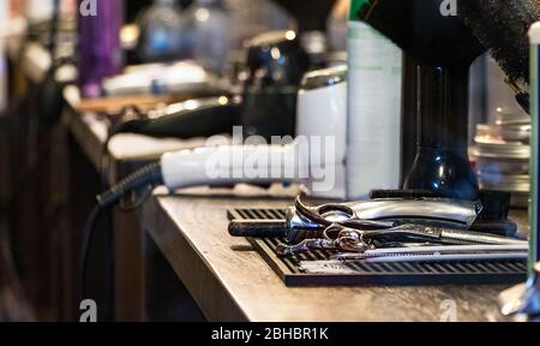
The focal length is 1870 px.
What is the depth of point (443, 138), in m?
1.654
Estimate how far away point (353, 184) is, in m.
1.773
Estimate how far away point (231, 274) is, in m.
1.419
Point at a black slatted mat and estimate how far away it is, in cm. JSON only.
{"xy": [377, 269], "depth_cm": 141.2}
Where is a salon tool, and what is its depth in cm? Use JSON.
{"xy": [359, 218], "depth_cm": 149.5}
